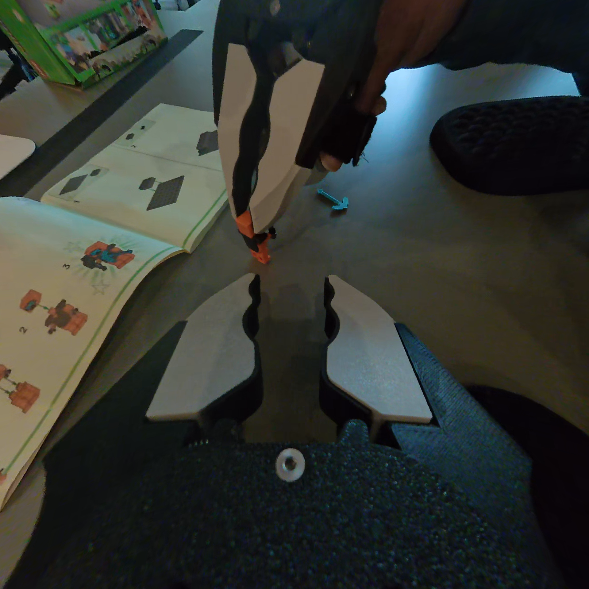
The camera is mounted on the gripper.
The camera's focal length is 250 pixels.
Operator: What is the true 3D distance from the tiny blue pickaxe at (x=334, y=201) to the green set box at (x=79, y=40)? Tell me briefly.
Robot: 437 mm
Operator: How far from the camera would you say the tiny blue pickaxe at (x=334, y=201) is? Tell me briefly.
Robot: Around 231 mm.
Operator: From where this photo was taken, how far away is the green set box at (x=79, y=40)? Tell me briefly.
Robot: About 339 mm from the camera.
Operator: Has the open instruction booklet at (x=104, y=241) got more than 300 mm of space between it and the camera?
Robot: Nope
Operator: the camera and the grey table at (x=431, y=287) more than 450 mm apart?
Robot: Nope
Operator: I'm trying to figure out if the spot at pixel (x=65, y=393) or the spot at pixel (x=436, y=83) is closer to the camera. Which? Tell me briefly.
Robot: The spot at pixel (x=65, y=393), it seems.
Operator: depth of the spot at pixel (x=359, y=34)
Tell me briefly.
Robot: Roughly 98 mm.
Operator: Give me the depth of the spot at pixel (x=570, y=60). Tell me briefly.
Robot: About 174 mm from the camera.
